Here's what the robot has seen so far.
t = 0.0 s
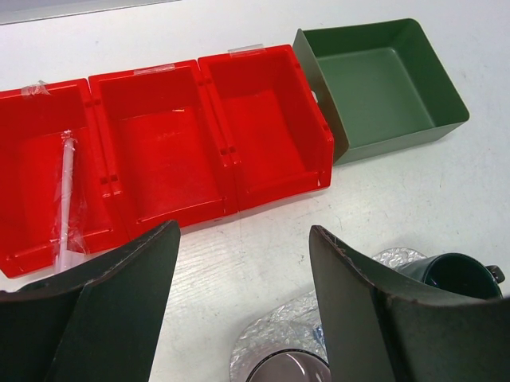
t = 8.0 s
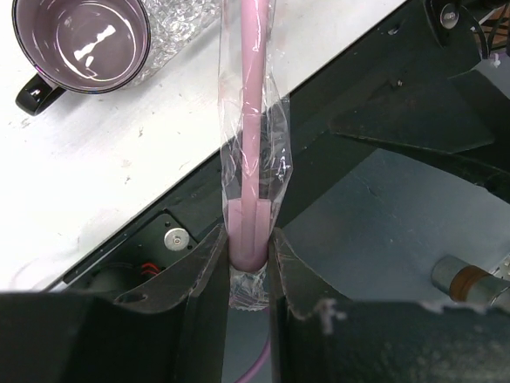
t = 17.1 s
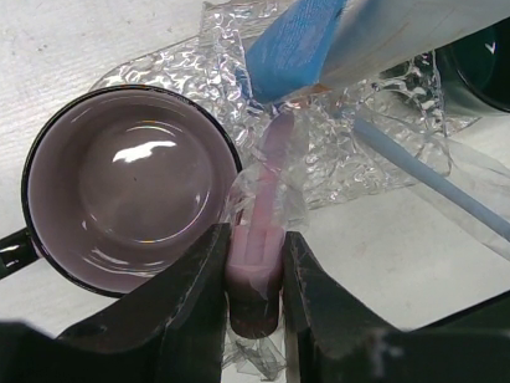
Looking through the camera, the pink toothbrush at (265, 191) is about fourteen centimetres away.
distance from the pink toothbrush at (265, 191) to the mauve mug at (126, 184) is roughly fifteen centimetres
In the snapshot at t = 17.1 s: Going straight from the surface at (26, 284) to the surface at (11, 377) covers twenty-eight centimetres.
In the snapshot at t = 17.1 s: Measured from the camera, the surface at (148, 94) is twenty-one centimetres away.
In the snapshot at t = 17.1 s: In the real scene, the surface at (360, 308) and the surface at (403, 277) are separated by twenty-five centimetres, point to point.
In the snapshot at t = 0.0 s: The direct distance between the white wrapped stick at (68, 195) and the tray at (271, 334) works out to twenty-seven centimetres.
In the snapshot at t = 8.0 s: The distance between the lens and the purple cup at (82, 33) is thirty-one centimetres.
